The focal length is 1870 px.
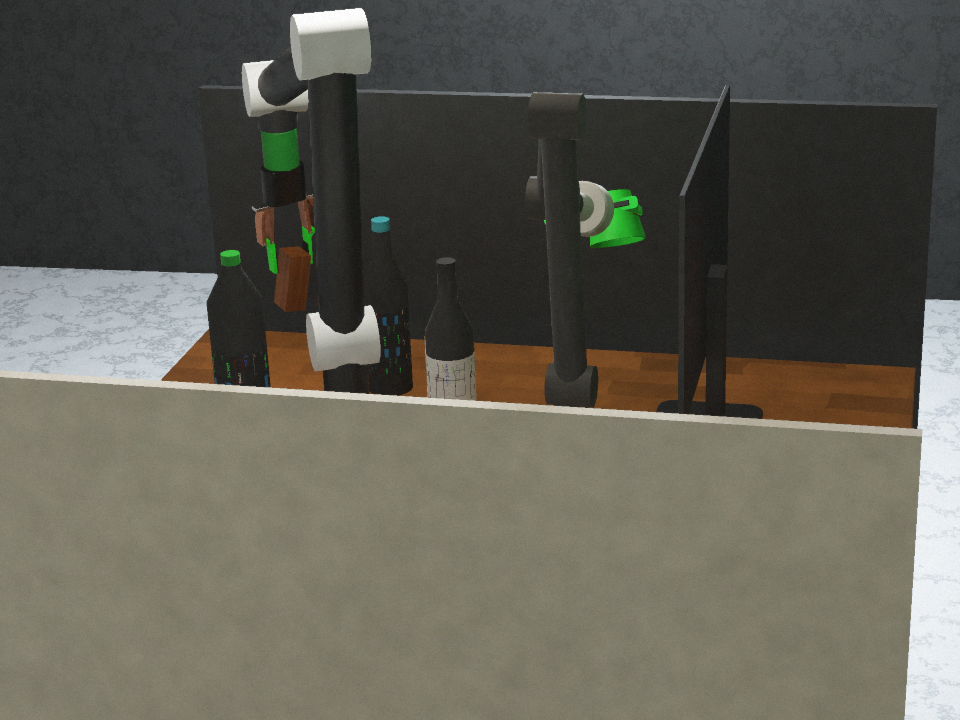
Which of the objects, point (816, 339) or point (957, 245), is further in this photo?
point (957, 245)

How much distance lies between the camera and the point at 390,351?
310.6cm

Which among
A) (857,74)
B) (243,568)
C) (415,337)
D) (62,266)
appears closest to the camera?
(243,568)

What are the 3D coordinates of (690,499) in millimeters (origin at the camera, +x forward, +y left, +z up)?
(2291, -258, -171)

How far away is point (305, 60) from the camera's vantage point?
2585 mm

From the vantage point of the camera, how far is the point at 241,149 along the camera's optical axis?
339.2 centimetres

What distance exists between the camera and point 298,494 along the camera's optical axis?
241.9 centimetres

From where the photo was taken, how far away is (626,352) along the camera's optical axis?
10.735ft

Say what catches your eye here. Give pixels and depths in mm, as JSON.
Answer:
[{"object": "monitor", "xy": [705, 276], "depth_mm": 2811}, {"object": "bottle", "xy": [389, 316], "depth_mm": 3082}]

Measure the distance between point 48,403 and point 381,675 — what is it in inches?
22.43

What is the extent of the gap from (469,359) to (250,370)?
347 millimetres

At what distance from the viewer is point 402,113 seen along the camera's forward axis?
3292 millimetres

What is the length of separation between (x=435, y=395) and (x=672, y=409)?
1.299 ft

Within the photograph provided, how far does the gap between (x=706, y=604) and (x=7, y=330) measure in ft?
13.370

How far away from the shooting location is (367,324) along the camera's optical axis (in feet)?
9.356

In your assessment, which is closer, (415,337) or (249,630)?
(249,630)

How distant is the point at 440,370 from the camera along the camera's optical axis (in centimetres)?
289.9

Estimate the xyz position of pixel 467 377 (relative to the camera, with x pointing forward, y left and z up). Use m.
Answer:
(2.912, 0.019, -0.027)
